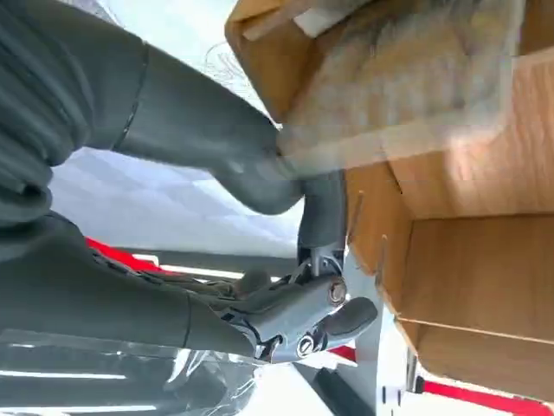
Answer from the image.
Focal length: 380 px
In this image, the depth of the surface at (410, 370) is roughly 1.37 m.
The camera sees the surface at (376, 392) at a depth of 1.11 m.
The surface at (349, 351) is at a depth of 1.24 m.
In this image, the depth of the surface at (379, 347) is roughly 1.18 m.
